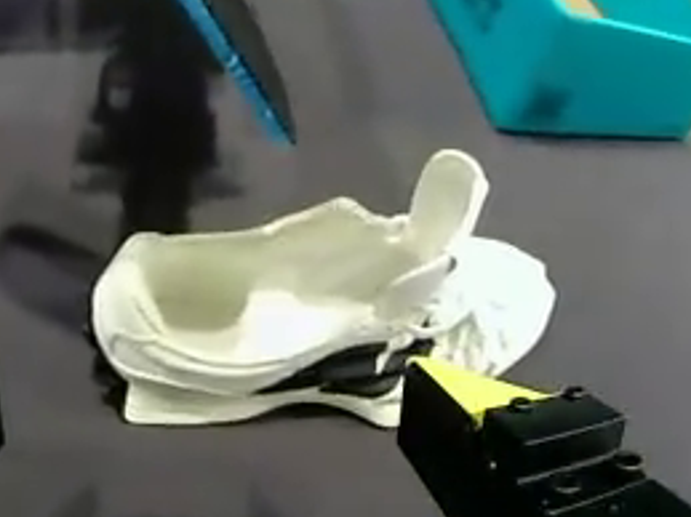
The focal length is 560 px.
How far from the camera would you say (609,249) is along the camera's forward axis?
47.5 cm

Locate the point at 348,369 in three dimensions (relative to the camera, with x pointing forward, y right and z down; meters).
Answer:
(0.289, 0.003, 0.057)

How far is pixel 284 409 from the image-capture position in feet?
1.097

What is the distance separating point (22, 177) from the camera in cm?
35.9

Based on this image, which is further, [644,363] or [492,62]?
[492,62]

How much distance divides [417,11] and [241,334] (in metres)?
0.445

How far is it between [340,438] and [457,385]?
0.248 m

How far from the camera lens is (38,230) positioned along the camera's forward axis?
34.4 centimetres

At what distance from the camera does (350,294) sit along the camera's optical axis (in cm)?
31.8

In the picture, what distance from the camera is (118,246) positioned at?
1.169ft

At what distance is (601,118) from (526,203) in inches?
5.89

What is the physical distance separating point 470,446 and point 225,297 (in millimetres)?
233

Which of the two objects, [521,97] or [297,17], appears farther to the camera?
[297,17]

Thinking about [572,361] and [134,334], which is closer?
[134,334]

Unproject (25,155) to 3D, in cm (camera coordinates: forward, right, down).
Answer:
(36.8, -23.9, -7.3)

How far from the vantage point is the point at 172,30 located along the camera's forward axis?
0.479 metres

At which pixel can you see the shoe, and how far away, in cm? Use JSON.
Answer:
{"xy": [297, 307], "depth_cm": 32.2}

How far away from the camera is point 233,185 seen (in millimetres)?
406
